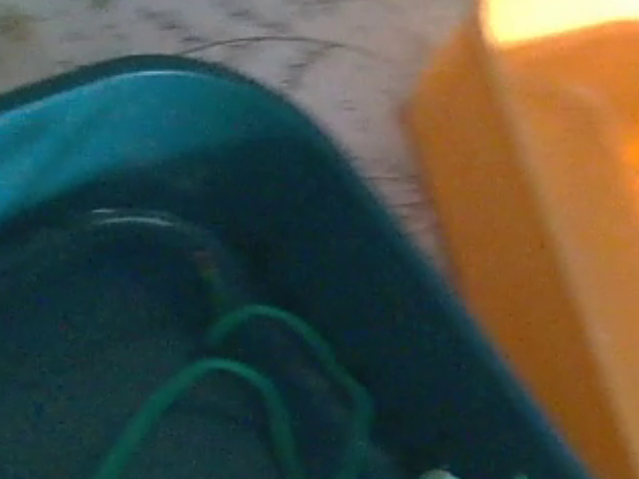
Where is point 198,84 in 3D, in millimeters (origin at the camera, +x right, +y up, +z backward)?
(-31, 40, -212)

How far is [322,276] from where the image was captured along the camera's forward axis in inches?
9.33

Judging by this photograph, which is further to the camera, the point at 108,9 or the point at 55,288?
the point at 108,9

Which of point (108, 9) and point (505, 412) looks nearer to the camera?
point (505, 412)

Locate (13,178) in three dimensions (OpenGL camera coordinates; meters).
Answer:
(-0.074, 0.015, -0.199)

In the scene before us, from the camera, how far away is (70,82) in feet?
0.618

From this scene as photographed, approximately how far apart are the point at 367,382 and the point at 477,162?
9.3 cm

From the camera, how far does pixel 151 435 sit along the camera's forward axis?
224 millimetres

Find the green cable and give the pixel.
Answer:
(125,461)

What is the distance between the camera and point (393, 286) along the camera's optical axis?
0.731 feet

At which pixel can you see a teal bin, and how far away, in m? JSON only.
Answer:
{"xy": [23, 135], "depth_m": 0.187}

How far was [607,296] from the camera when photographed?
34.5 cm

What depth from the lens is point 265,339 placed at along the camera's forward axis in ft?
0.820

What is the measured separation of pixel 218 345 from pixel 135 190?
0.052m

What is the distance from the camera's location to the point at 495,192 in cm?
27.6

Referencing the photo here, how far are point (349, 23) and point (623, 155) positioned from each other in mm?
155

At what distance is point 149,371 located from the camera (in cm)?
23.0

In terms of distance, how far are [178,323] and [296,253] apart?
41 mm

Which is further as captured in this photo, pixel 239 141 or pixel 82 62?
pixel 82 62
